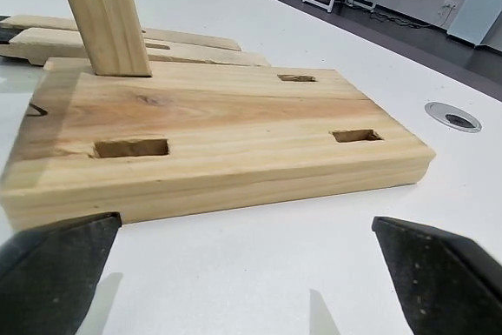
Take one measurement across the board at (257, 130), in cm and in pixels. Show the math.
Real size ≈ 21.7 cm
Opposite edges: (14, 145), (396, 122)
Size in the image = √((396 − 14)² + (145 − 122)²) = 383 px
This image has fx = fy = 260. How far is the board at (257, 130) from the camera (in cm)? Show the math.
Depth = focal length × real size ÷ size in the image = 260 × 21.7 ÷ 383 = 14.7 cm
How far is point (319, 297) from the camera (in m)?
0.11
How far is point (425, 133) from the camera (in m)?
0.22
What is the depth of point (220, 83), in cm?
18.1
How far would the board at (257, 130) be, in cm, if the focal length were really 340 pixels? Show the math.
Depth = focal length × real size ÷ size in the image = 340 × 21.7 ÷ 383 = 19.3 cm
